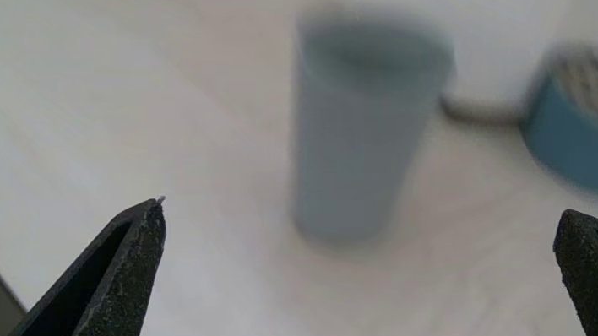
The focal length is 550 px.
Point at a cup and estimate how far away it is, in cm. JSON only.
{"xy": [361, 132], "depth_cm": 25.5}
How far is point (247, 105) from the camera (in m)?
0.415
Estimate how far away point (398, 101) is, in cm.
24.1
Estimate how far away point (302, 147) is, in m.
0.286
